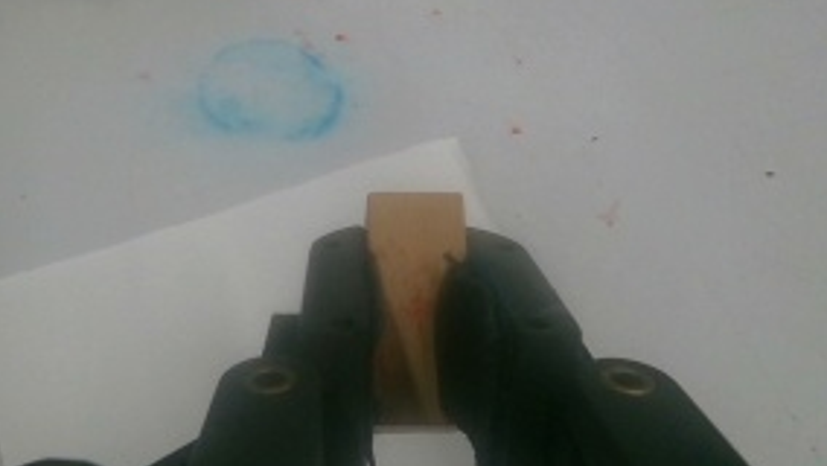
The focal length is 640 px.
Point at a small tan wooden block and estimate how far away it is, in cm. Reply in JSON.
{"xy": [414, 219], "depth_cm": 10.8}
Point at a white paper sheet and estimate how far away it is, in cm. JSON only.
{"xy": [109, 333], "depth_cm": 16.9}
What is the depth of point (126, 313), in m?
0.172
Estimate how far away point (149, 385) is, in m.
0.164
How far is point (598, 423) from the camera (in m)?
0.066
